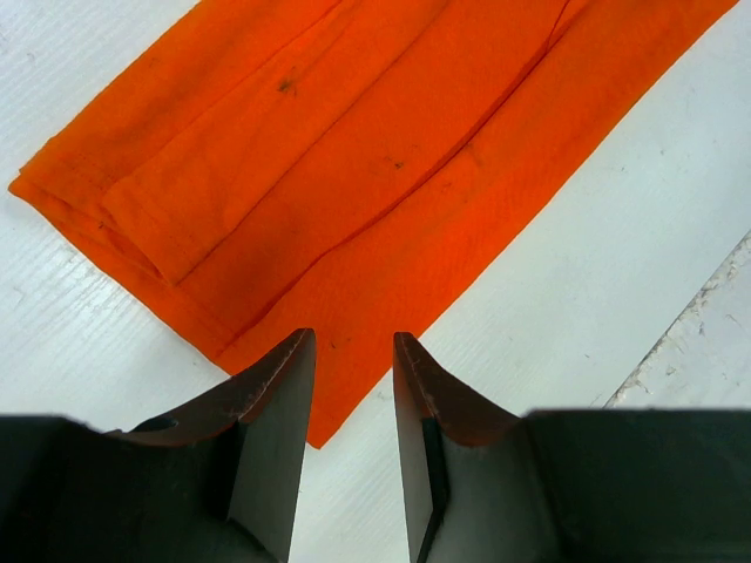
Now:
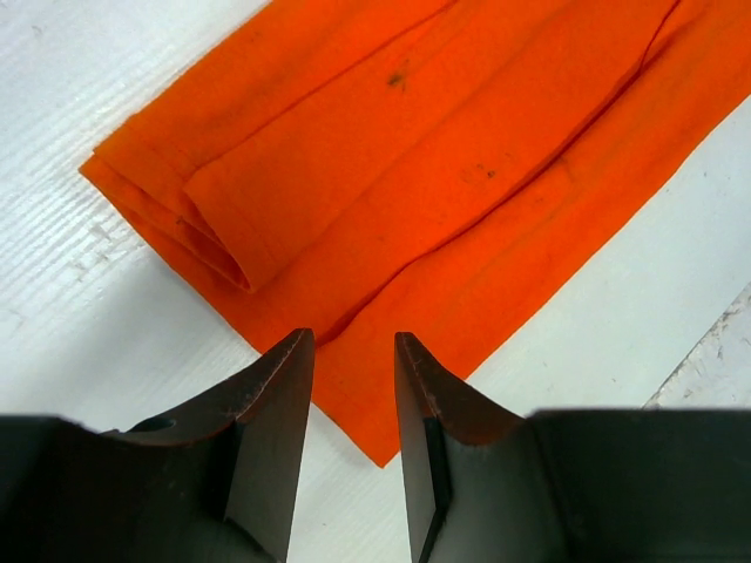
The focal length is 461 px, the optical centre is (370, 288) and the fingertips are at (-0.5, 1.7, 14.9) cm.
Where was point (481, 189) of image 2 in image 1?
[391, 180]
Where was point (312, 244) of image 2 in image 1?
[225, 240]
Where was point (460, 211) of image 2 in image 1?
[372, 201]
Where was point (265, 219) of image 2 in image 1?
[177, 220]
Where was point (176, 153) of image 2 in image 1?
[92, 168]
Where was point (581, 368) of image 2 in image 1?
[549, 345]
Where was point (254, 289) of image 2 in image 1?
[172, 282]
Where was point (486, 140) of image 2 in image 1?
[390, 133]
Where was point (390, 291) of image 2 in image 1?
[308, 279]
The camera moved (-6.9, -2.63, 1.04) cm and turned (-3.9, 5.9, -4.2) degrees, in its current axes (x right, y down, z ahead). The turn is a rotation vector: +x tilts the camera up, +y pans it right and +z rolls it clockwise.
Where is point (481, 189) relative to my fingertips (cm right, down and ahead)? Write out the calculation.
In image 1: (391, 180)
Lens distortion: small
Corrected for the turn = (391, 180) rotated by (3.9, -5.9, 4.2) degrees = (353, 146)
Shift in x = 353 − 481 = -128 px
Pixels from centre = 353 − 370 = -17 px
Depth = (focal length × move right − pixels from centre × move ahead) ÷ shift = (461 × (-6.9) − (-17) × 1.04) ÷ (-128) = (-3180.9 − (-17.68)) ÷ (-128) = -3163.22 ÷ (-128) = 24.7 cm
Right of the camera = (x − centre x) × depth ÷ focal length = (481 − 370) × 24.7 ÷ 461 = 5.9 cm
Down from the camera = (y − centre y) × depth ÷ focal length = (189 − 288) × 24.7 ÷ 461 = -5.3 cm
Offset = (right, down, depth) − fingertips = (5.9, -5.3, 24.7) − (-0.5, 1.7, 14.9) = (6.4, -7.0, 9.8) cm
Is that point where the fingertips would close? no
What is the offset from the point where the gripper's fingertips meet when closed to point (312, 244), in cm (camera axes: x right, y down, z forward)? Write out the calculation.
In image 1: (225, 240)
Lens distortion: small
Corrected for the turn = (225, 240) rotated by (3.9, -5.9, 4.2) degrees = (174, 193)
Shift in x = 174 − 312 = -138 px
Pixels from centre = 174 − 370 = -196 px
Depth = (focal length × move right − pixels from centre × move ahead) ÷ shift = (461 × (-6.9) − (-196) × 1.04) ÷ (-138) = (-3180.9 − (-203.84)) ÷ (-138) = -2977.06 ÷ (-138) = 21.6 cm
Right of the camera = (x − centre x) × depth ÷ focal length = (312 − 370) × 21.6 ÷ 461 = -2.7 cm
Down from the camera = (y − centre y) × depth ÷ focal length = (244 − 288) × 21.6 ÷ 461 = -2.1 cm
Offset = (right, down, depth) − fingertips = (-2.7, -2.1, 21.6) − (-0.5, 1.7, 14.9) = (-2.2, -3.8, 6.7) cm
Is that point where the fingertips would close? no
